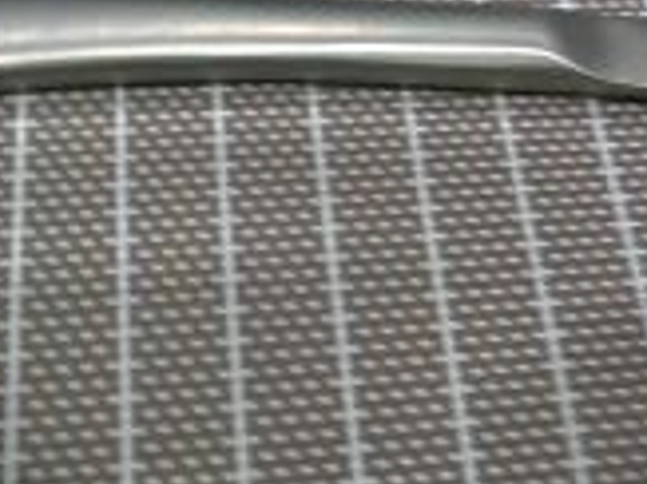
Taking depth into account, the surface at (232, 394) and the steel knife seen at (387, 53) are 5 centimetres apart.
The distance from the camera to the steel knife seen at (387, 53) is 12 centimetres.
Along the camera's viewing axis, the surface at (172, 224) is 11 centimetres out.
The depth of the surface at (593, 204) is 11 centimetres.
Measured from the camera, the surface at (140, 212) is 11 centimetres away.
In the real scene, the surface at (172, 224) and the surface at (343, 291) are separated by 2 centimetres, point to point.
